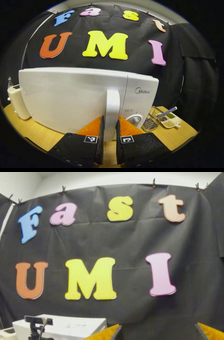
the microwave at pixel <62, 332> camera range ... 0.456 meters
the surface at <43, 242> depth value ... 0.981 meters
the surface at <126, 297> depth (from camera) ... 0.772 meters
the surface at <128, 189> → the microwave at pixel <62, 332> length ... 1.108 meters
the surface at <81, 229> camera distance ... 0.960 meters
